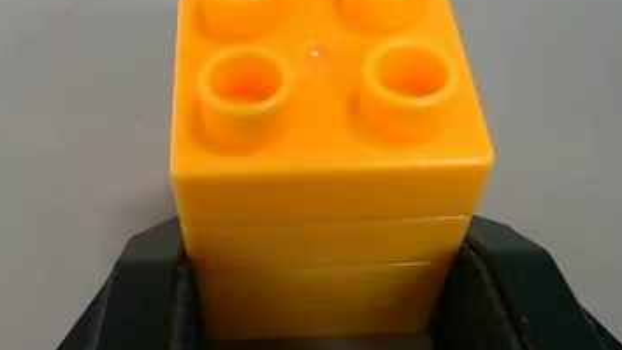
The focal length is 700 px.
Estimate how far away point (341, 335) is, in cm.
9.2
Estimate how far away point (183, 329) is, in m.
0.079
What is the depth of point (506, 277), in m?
0.077
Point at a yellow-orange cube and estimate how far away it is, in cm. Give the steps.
Location: (327, 129)
Endpoints: (171, 149), (487, 133)
Span in pixels = sqrt((487 - 171)^2 + (149 - 133)^2) = 316 px
Real span ≈ 3.3 cm
Distance from the camera = focal length * real span / span in pixels = 700 * 3.3 / 316 = 7.3 cm
